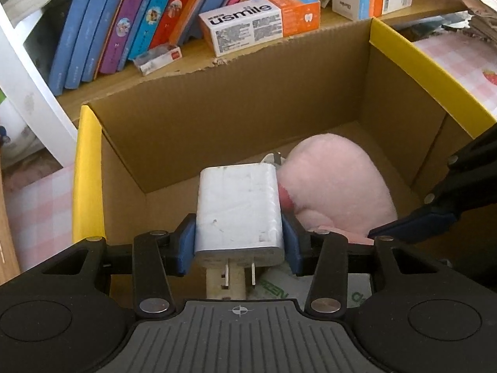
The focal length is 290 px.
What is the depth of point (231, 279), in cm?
13.3
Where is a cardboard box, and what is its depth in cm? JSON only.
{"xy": [245, 24], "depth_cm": 31.3}
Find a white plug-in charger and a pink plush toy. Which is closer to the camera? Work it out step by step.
White plug-in charger: at (239, 217), depth ~ 13.5 cm
Pink plush toy: at (333, 187), depth ~ 16.5 cm
Compare the depths: 13.5 < 16.5
Closer to the camera: white plug-in charger
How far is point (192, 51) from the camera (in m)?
0.34
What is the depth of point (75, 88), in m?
0.34
